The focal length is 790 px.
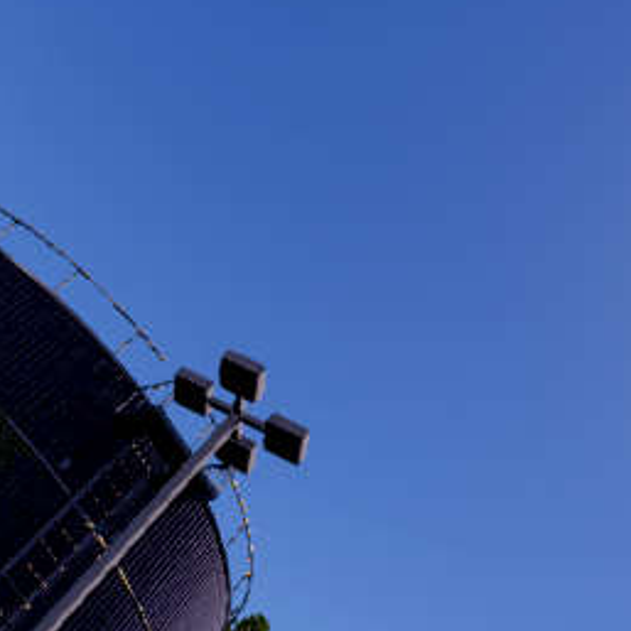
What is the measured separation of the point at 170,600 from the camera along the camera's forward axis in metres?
18.2

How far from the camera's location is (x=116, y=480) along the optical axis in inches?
666

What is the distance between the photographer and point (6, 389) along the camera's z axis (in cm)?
1582

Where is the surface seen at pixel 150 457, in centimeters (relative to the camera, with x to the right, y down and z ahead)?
(-388, 339, 1778)

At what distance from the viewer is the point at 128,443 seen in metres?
16.9

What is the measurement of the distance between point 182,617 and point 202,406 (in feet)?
27.4

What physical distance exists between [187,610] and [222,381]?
9157mm

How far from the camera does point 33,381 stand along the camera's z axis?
53.4ft

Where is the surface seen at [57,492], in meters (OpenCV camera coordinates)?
(-5.49, 3.81, 15.78)

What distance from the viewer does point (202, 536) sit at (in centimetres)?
1905

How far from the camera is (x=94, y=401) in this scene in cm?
1706

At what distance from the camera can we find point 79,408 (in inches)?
659

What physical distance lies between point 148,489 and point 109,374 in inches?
111

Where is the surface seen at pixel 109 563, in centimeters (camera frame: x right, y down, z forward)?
(-286, 346, 1032)

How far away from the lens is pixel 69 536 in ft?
51.7

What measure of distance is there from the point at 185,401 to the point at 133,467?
4960mm
